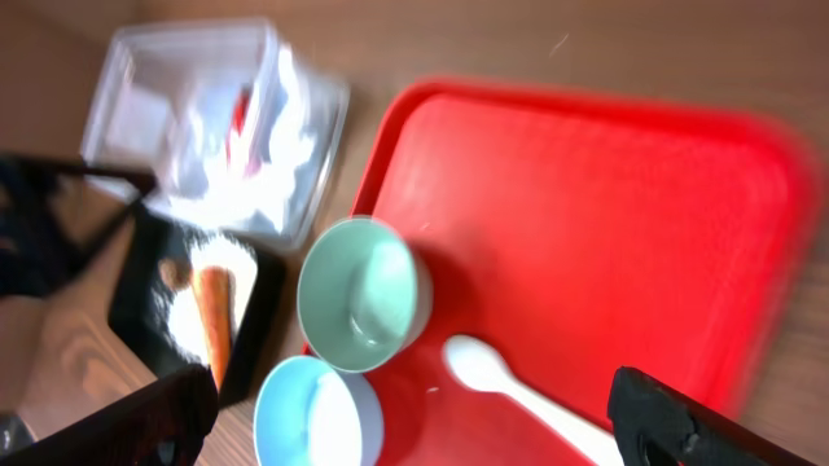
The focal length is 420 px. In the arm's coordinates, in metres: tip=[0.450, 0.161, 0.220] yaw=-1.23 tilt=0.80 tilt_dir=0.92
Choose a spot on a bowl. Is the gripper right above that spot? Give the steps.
Bowl: at (317, 414)
Where the gripper would land: (572, 346)
Offset right in the picture ~ -0.225 m
Offset up in the picture ~ -0.067 m
Picture right, in the arm's axes = (cos(yaw), sin(yaw)) = (cos(-1.23), sin(-1.23)) = (0.334, -0.942)
Picture up, in the arm's axes = (-sin(yaw), cos(yaw)) = (0.942, 0.334)
Move = offset right * picture right + offset up * picture up = -0.225 * (0.334, -0.942) + (-0.067) * (0.942, 0.334) = (-0.138, 0.190) m
Goal = tip + move = (0.450, 0.161) + (-0.138, 0.190) = (0.312, 0.351) m
Length of the move = sqrt((-0.138)**2 + 0.190**2) = 0.235 m
Lined up (within 0.02 m)? 0.235 >= 0.02, so no
